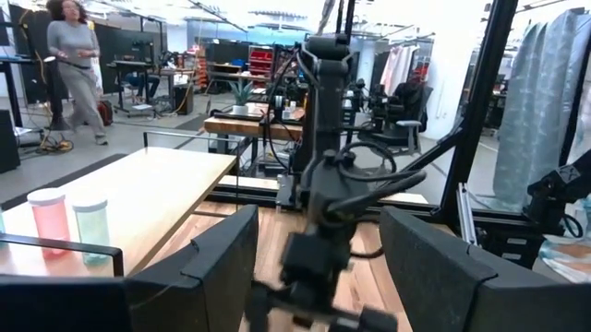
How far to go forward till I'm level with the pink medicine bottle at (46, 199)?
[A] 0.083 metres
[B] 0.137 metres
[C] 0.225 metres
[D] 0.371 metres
[B]
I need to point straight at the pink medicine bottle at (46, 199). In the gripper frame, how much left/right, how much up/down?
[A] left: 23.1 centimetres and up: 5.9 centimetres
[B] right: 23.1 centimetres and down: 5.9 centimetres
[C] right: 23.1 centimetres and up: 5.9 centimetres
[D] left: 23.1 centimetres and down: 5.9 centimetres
[D]
